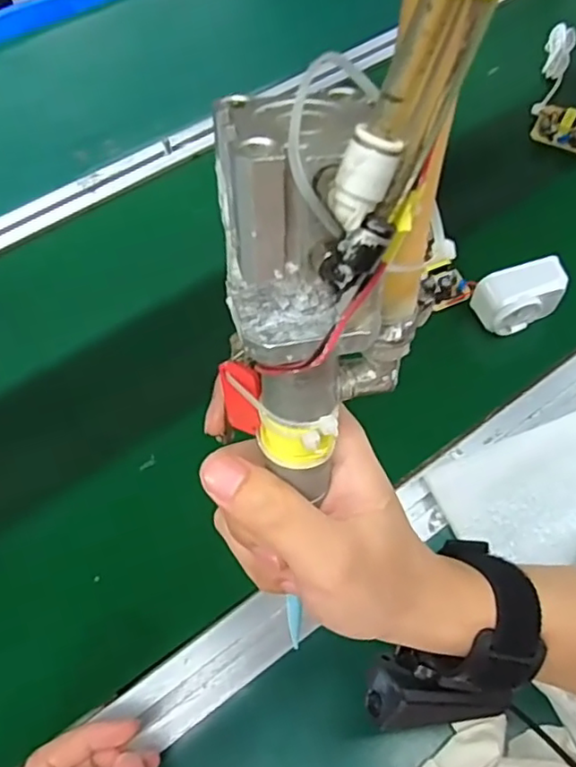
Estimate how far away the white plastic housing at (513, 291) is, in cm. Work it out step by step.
Opposite edges: (477, 318), (567, 273)
Physical size ~ 7.9 cm
Size in pixels = sqrt((567 - 477)**2 + (318 - 273)**2) = 101 px
Focal length ~ 620 px
Distance from the camera = focal length * physical size / size in pixels = 620 * 7.9 / 101 = 48.5 cm
